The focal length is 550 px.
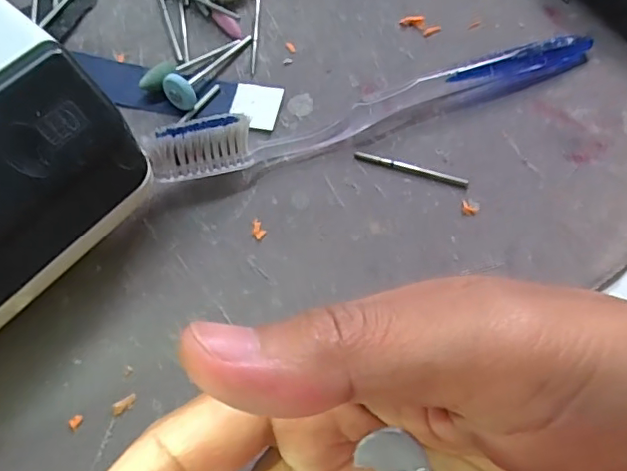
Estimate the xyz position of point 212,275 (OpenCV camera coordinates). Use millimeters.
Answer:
(-35, 14, 192)

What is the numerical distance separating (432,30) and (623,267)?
12.6cm

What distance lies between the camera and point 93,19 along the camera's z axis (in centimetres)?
23.8

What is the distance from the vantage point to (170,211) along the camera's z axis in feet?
0.663

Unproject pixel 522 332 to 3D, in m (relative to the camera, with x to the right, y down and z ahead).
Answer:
(0.037, 0.017, 0.096)

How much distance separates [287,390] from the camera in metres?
0.093

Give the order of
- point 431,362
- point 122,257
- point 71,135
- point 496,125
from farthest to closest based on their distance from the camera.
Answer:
point 496,125 > point 122,257 > point 71,135 > point 431,362

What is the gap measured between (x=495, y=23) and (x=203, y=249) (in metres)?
0.165

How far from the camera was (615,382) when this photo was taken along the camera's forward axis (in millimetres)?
97

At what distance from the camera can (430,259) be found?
7.80 inches

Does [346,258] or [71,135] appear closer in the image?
[71,135]

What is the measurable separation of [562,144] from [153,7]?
0.183 meters

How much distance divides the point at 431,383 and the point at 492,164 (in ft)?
0.458

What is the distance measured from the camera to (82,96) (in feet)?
0.492

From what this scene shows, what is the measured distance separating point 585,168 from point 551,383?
14.9cm

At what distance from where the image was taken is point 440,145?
0.720 feet

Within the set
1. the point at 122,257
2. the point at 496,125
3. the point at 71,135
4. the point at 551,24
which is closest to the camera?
the point at 71,135

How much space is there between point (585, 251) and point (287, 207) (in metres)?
0.111

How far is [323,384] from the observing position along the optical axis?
3.72 inches

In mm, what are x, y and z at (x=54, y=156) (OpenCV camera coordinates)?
(-69, -21, 148)

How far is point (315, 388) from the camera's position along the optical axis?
0.094 meters

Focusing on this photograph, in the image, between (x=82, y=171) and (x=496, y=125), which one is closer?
(x=82, y=171)

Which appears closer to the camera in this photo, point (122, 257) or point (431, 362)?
point (431, 362)
